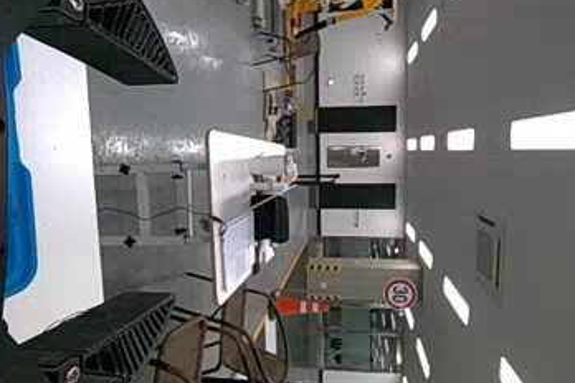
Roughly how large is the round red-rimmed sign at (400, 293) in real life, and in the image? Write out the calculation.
Physical size ≈ 45.2 cm
Edge pixels: (384, 293), (417, 293)
Size in pixels = 417 − 384 = 33 px
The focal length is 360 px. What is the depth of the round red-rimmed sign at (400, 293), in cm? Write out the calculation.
Depth = focal length × physical size ÷ size in pixels = 360 × 45.2 ÷ 33 = 493.1 cm
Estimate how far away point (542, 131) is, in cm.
293.7
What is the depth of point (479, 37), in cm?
442.4
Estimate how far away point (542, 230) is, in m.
2.973
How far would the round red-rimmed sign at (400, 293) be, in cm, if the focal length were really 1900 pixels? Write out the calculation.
Depth = focal length × physical size ÷ size in pixels = 1900 × 45.2 ÷ 33 = 2602.4 cm
